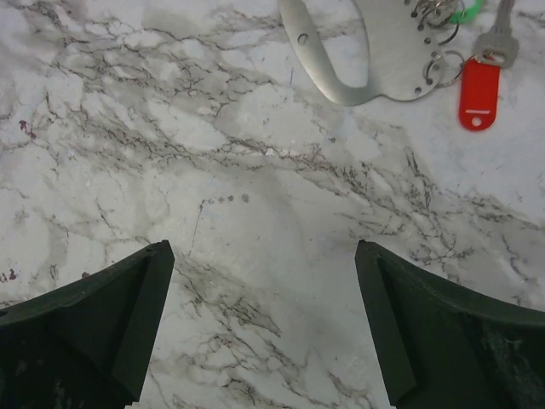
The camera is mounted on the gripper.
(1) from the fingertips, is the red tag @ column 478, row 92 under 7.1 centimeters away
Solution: No
